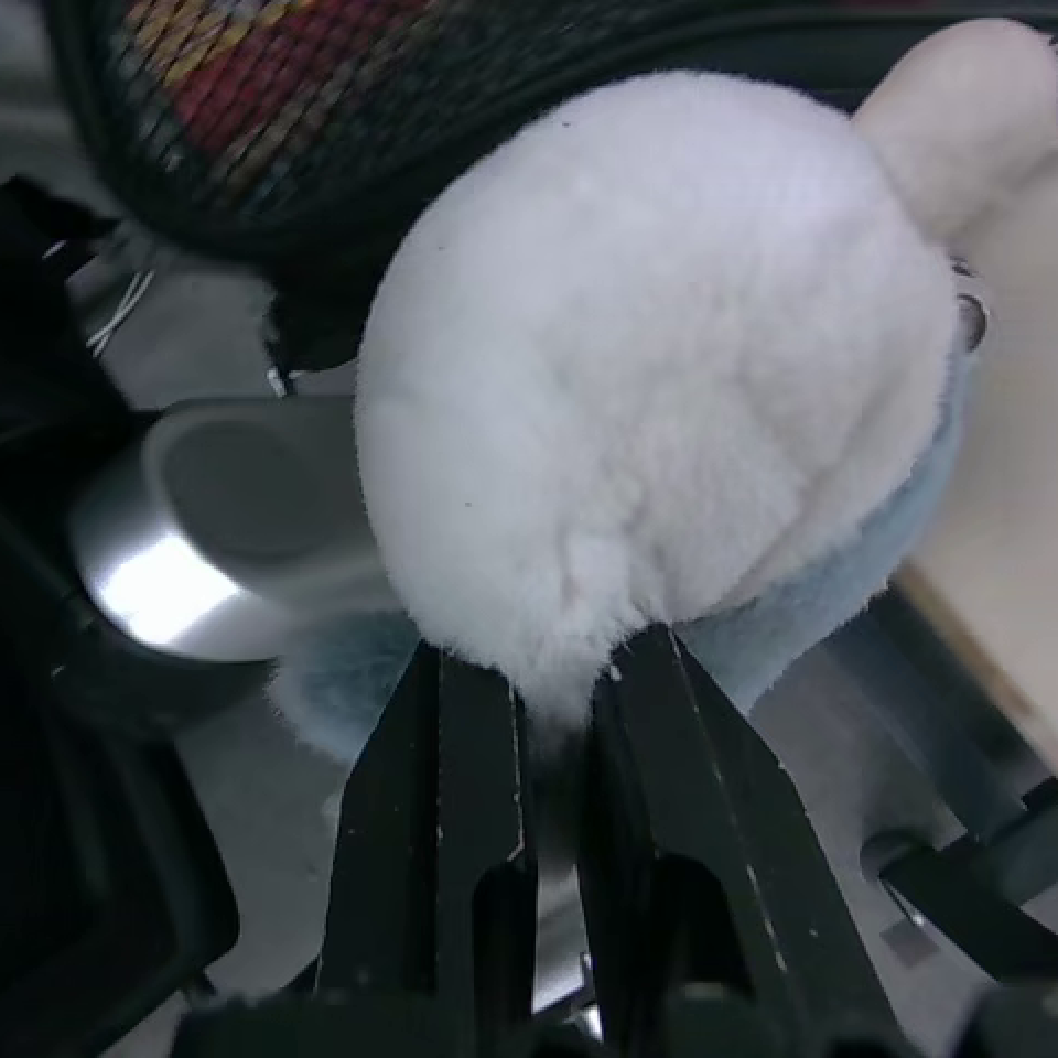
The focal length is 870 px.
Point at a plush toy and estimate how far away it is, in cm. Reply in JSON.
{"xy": [666, 358], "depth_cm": 7.5}
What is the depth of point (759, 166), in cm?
7.6
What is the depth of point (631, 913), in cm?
6.8
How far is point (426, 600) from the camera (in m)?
0.081
